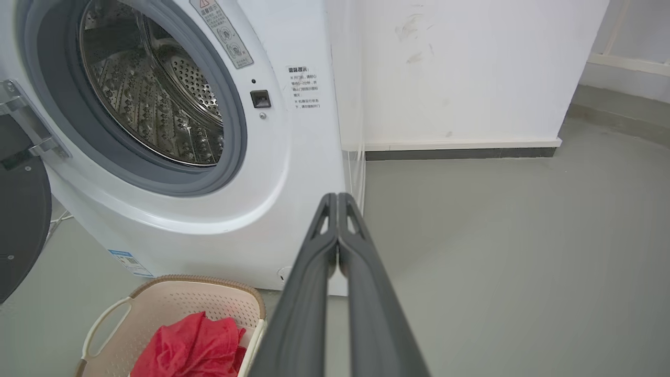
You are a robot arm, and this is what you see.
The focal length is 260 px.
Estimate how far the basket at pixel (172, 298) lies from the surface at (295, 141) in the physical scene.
48.0 centimetres

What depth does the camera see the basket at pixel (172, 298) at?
55.6 centimetres

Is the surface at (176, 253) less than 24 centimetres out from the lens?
No

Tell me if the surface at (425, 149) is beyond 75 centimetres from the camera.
Yes

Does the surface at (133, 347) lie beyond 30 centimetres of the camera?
Yes

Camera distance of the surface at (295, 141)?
33.9 centimetres

